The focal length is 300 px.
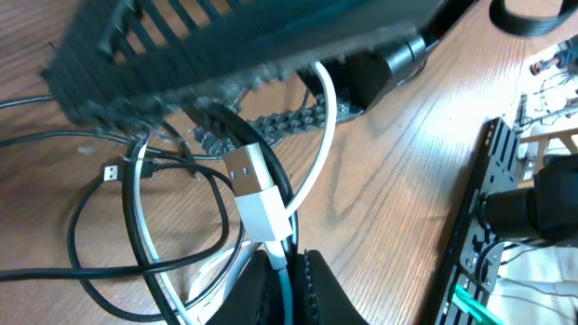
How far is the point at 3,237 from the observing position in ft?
0.697

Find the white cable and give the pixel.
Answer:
[331, 123]

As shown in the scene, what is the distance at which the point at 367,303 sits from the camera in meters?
0.330

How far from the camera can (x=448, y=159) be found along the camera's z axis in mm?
464

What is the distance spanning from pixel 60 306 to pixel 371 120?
0.376 metres

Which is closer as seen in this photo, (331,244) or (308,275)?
(308,275)

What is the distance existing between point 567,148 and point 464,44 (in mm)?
1891

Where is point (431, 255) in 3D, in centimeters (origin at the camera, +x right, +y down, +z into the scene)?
(18.5, 12.1, 39.2)

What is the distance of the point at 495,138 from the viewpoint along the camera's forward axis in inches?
19.90

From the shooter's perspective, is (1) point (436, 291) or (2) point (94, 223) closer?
(2) point (94, 223)

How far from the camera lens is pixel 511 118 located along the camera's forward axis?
59.1 cm

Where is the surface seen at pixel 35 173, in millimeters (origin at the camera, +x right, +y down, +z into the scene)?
(-195, 9, 231)

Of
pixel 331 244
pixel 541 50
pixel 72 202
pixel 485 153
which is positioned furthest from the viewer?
pixel 541 50

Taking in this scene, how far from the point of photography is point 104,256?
23.6 cm

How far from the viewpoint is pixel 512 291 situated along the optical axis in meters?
1.625

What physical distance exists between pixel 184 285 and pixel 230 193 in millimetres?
90

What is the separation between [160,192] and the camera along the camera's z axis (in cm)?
26.7

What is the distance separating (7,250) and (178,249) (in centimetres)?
11.5
